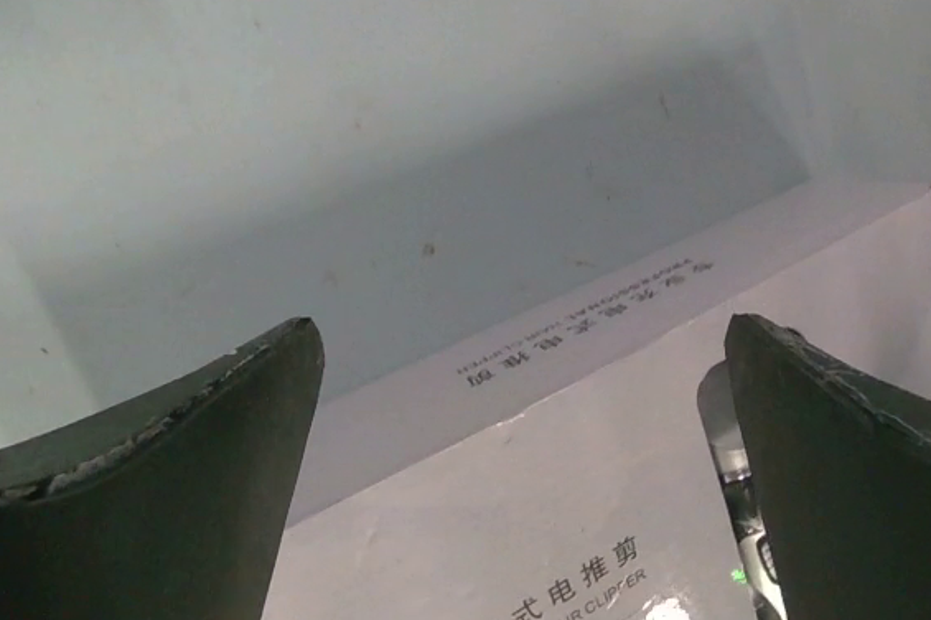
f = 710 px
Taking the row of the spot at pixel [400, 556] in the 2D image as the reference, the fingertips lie above it.
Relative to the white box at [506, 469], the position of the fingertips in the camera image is higher.
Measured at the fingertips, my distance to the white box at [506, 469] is 6.0 centimeters.
